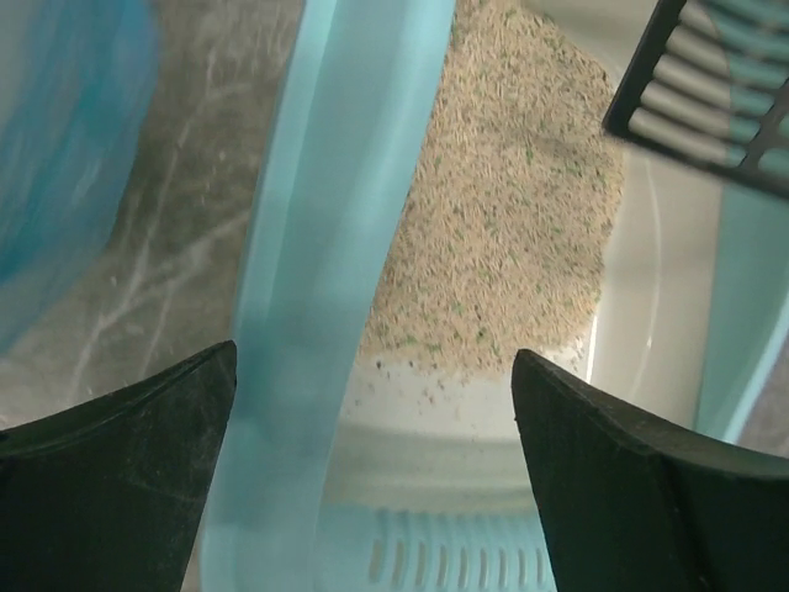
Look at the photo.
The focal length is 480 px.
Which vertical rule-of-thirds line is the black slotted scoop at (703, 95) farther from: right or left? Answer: left
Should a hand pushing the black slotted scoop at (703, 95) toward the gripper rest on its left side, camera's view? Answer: no
